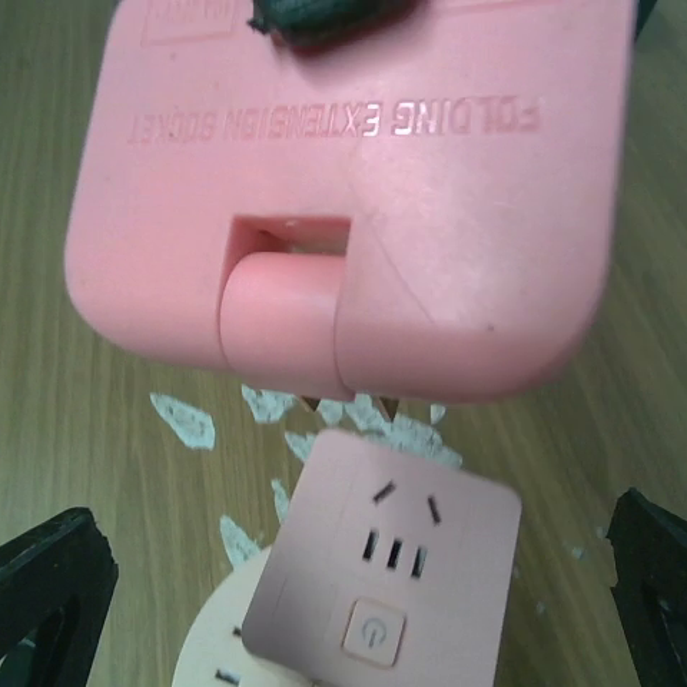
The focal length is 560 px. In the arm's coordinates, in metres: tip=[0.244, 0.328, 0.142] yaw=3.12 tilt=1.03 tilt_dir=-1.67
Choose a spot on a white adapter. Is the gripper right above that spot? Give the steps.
White adapter: pixel (382, 590)
Where the gripper would land: (361, 538)
Gap right in the picture ≈ 0.011 m
Gap up in the picture ≈ -0.001 m
Picture right, in the arm's axes = (cos(yaw), sin(yaw)) = (cos(3.12), sin(3.12)) = (-1.000, 0.022)
Picture up, in the arm's axes = (-sin(yaw), cos(yaw)) = (-0.022, -1.000)
Move = gap right * picture right + gap up * picture up = 0.011 * (-1.000, 0.022) + (-0.001) * (-0.022, -1.000) = (-0.011, 0.001) m
New position = tip + move = (0.244, 0.328) + (-0.011, 0.001) = (0.233, 0.329) m
Distance to move = sqrt((-0.011)^2 + 0.001^2) = 0.011 m
Lined up (within 0.02 m)? 0.011 < 0.02, so yes
